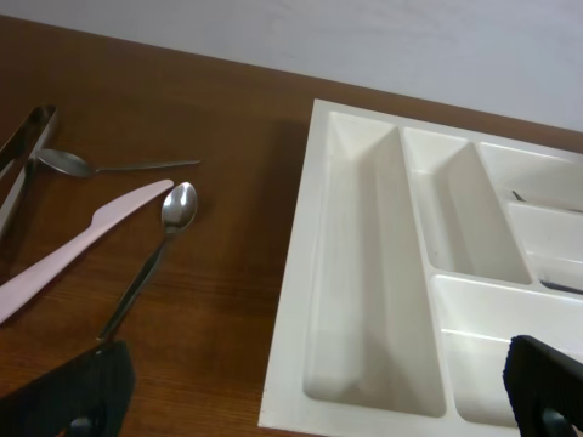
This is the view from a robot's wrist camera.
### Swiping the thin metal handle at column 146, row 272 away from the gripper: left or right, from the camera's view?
Left

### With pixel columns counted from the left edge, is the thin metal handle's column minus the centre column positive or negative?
Negative

